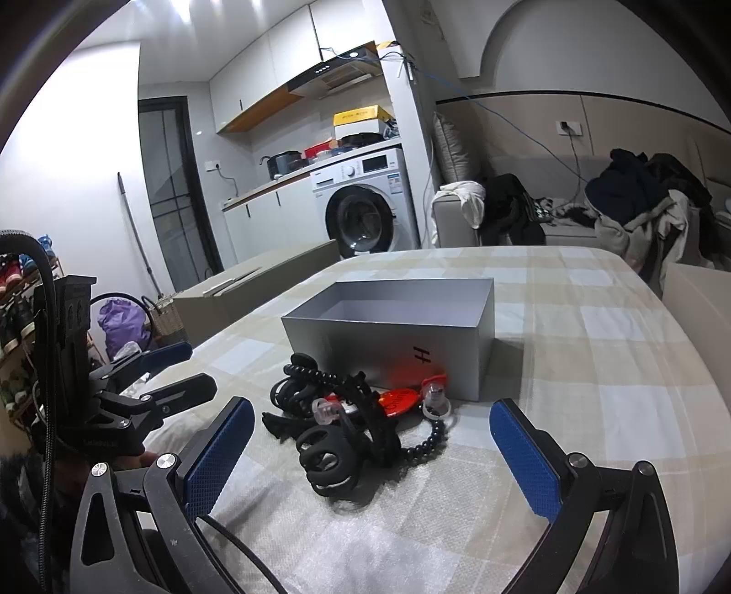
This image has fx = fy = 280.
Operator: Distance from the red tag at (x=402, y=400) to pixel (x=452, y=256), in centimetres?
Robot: 44.3 cm
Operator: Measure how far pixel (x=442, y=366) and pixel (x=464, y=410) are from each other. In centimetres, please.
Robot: 3.8 cm
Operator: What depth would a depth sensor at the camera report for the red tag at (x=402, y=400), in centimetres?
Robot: 20.1 cm
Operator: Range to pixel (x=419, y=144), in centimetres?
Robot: 123.8 cm
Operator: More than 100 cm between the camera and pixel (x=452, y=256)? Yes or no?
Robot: No
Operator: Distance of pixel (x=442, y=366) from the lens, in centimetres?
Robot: 19.7 cm
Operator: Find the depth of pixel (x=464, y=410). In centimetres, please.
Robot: 19.3 cm
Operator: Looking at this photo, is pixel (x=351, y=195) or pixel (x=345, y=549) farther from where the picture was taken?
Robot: Pixel (x=351, y=195)
